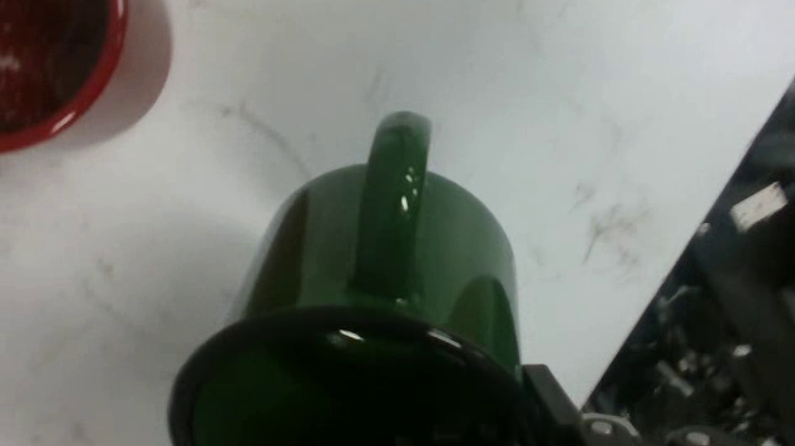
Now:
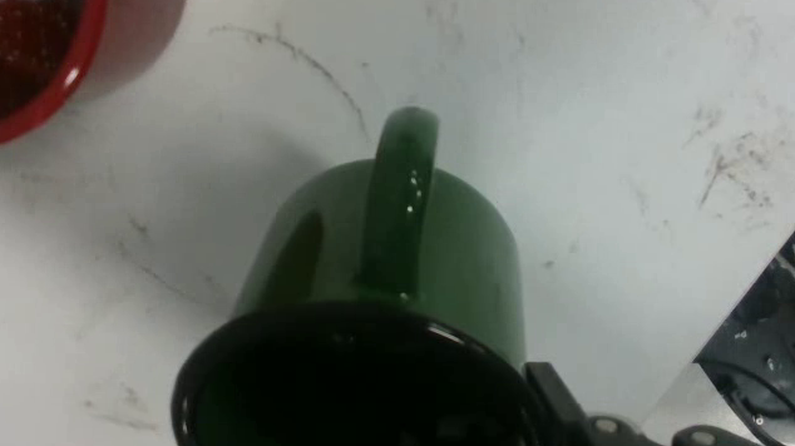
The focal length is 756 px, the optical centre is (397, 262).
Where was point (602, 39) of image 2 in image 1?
[502, 125]
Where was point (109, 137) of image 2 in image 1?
[87, 187]
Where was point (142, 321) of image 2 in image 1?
[96, 356]
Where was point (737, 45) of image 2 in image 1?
[606, 135]
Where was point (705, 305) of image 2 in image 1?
[592, 348]
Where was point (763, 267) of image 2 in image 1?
[636, 316]
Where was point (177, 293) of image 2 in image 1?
[132, 330]
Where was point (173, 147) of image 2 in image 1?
[143, 198]
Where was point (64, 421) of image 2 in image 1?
out of view
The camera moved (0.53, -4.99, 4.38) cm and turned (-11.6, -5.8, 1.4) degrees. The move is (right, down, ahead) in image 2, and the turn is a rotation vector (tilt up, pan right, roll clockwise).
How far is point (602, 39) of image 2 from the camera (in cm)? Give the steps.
In image 1: (502, 125)
Lens distortion: small
Corrected for the turn = (502, 125) rotated by (11.6, 5.8, -1.4) degrees = (585, -50)
Shift in y = -50 - 39 = -89 px
Pixels from centre = -50 - 262 = -312 px
Depth = (focal length * move down - pixels from centre * move ahead) / shift = (756 * (-4.99) - (-312) * 4.38) / (-89) = (-3772.44 - (-1366.56)) / (-89) = -2405.88 / (-89) = 27.0 cm
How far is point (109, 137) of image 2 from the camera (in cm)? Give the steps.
In image 1: (87, 187)
Lens distortion: small
Corrected for the turn = (87, 187) rotated by (11.6, 5.8, -1.4) degrees = (159, 40)
Shift in y = 40 - 137 = -97 px
Pixels from centre = 40 - 262 = -222 px
Depth = (focal length * move down - pixels from centre * move ahead) / shift = (756 * (-4.99) - (-222) * 4.38) / (-97) = (-3772.44 - (-972.36)) / (-97) = -2800.08 / (-97) = 28.9 cm
